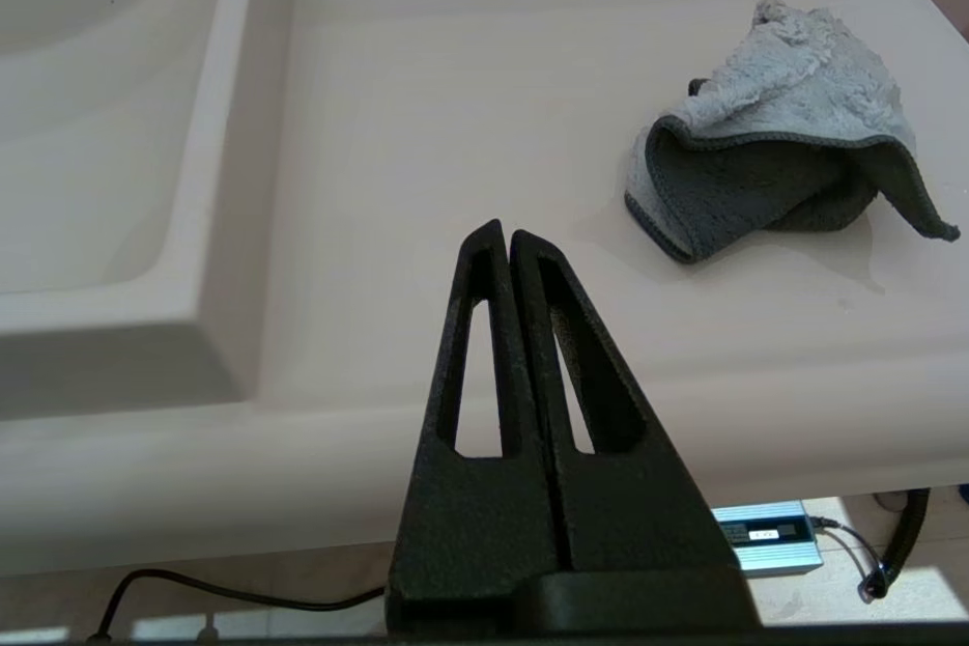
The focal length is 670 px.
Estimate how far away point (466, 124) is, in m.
0.317
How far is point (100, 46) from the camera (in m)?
0.412
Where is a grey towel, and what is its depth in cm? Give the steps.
Location: (773, 155)
Edges: (774, 0), (793, 230)
Size in pixels = √((793 − 774)² + (230 − 0)²) = 231 px
Actual size ≈ 9.3 cm
Distance from the camera = focal length × actual size / size in pixels = 670 × 9.3 / 231 = 27.0 cm
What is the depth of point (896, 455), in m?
0.254
